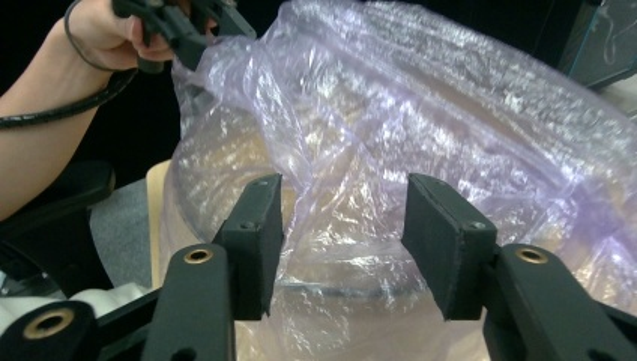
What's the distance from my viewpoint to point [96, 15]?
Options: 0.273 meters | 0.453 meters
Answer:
0.273 meters
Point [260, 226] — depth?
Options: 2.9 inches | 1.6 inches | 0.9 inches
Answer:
2.9 inches
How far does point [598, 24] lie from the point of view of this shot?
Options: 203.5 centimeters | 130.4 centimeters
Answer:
130.4 centimeters
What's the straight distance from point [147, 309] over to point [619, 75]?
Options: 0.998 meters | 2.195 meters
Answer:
2.195 meters
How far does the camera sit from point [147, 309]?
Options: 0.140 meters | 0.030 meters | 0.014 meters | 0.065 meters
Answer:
0.065 meters
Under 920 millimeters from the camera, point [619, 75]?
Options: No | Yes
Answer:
No
